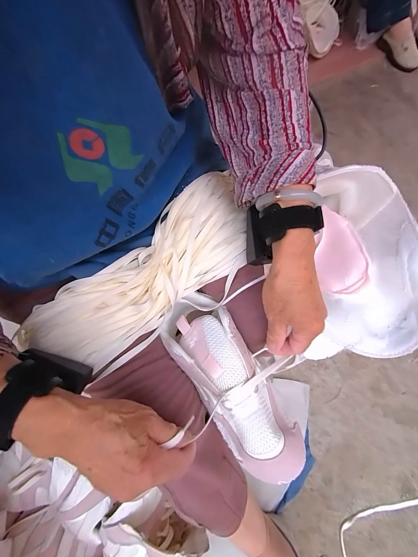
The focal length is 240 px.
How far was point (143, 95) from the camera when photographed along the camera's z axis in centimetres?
19.5

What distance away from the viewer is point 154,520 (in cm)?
38.6

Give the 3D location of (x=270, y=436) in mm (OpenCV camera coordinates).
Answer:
(66, 169, 258)

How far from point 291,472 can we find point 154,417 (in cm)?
15.5

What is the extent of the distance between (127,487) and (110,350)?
0.450 ft

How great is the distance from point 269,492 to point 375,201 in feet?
1.939

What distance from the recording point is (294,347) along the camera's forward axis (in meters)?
0.267

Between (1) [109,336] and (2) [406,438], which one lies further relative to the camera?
(2) [406,438]

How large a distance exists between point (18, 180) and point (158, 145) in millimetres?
125

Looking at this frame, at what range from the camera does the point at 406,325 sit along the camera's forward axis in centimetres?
26.2

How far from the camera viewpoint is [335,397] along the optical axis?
23.84 inches

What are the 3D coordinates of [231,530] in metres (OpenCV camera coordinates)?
(0.034, 0.383, 0.366)

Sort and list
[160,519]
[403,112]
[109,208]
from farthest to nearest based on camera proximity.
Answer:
[403,112]
[160,519]
[109,208]

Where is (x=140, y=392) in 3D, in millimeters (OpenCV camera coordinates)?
(-80, 133, 281)

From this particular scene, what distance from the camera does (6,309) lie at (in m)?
0.290

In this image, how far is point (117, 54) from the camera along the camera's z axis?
162mm

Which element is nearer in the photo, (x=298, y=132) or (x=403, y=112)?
(x=298, y=132)

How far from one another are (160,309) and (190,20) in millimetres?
279

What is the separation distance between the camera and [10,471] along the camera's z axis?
1.291 ft

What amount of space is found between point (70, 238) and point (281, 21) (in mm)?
255

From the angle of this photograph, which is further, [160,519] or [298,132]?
[160,519]

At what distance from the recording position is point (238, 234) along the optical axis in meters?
0.324

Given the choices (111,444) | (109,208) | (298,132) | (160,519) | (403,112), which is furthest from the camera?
(403,112)
